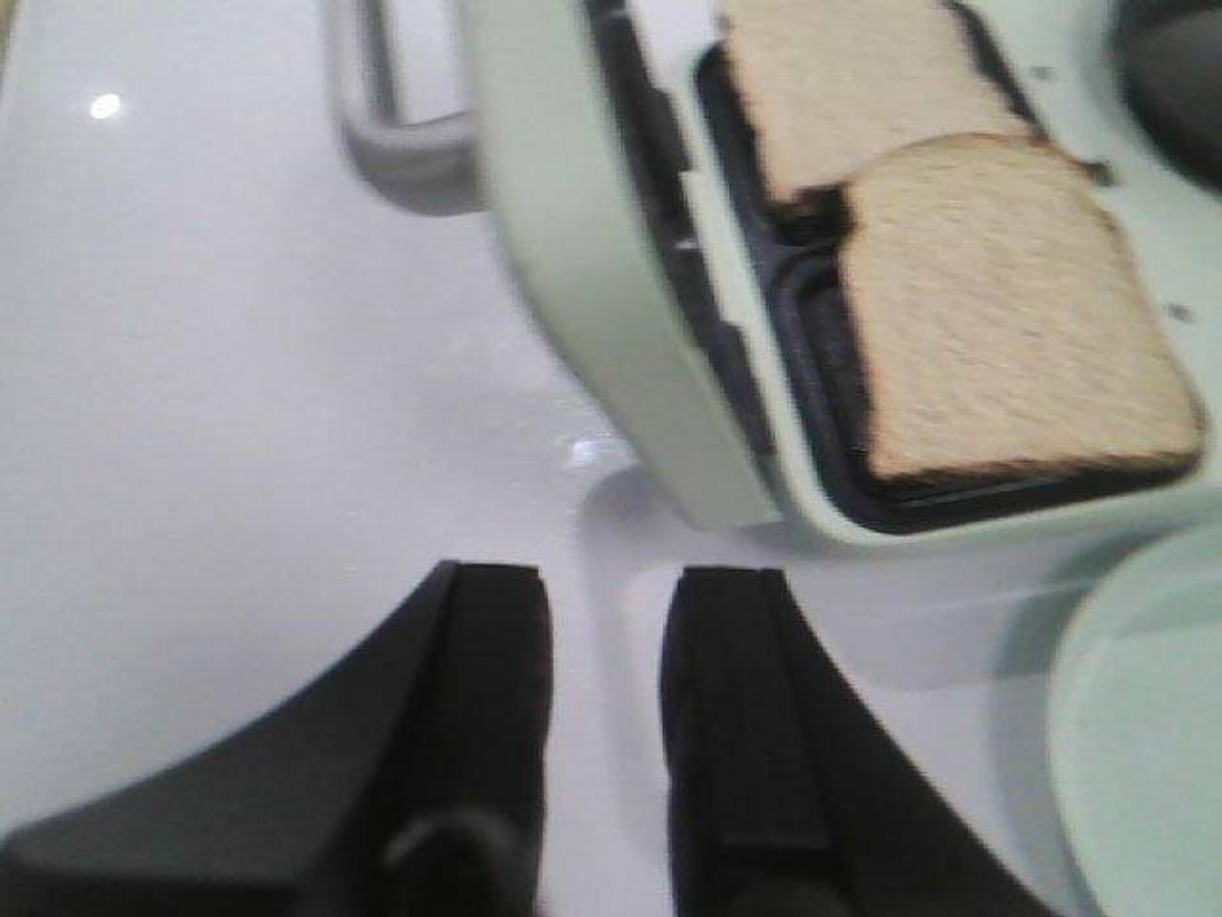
Tell me how wide the bread at column 1016, row 354 is.
A: 37.1 cm B: 19.7 cm C: 5.6 cm D: 10.5 cm
D
Say the depth of the bread at column 1016, row 354.
A: 15.9 cm B: 22.9 cm C: 11.1 cm D: 33.0 cm
D
